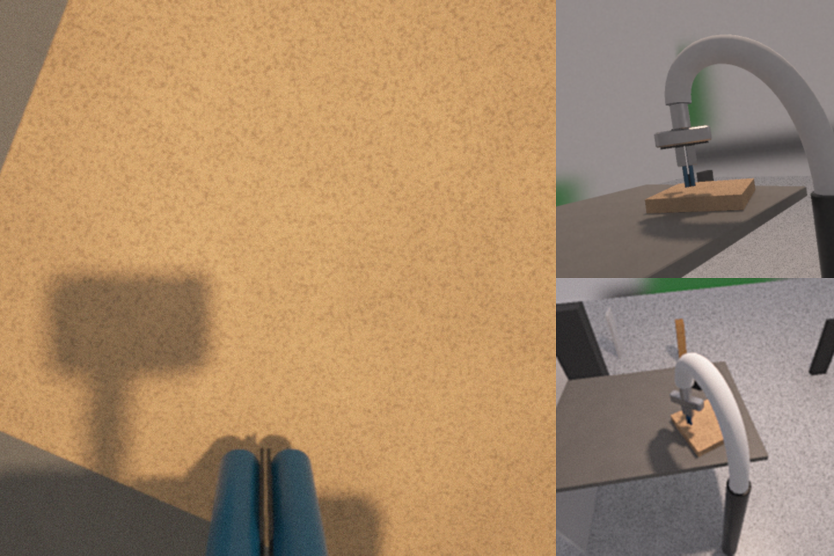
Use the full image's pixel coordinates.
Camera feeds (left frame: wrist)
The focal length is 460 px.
What is the distance between the camera and the spot at pixel (23, 153)?
14 cm
Give me the depth of the box seen at (320, 264).
15 cm
Report the point-to-point distance between the spot at pixel (220, 442) and the box seen at (320, 264).
7 cm
depth from camera for the spot at pixel (446, 497)
17 cm
What is the Euclidean distance between the spot at pixel (291, 199) and the spot at pixel (431, 326)?
6 cm
What's the range from the camera to the spot at pixel (431, 326)?
16 cm
How much distance separates the camera from the spot at pixel (318, 366)?
16 cm
8 cm: is the spot at pixel (23, 263) farther than that from the camera? (yes/no)
yes
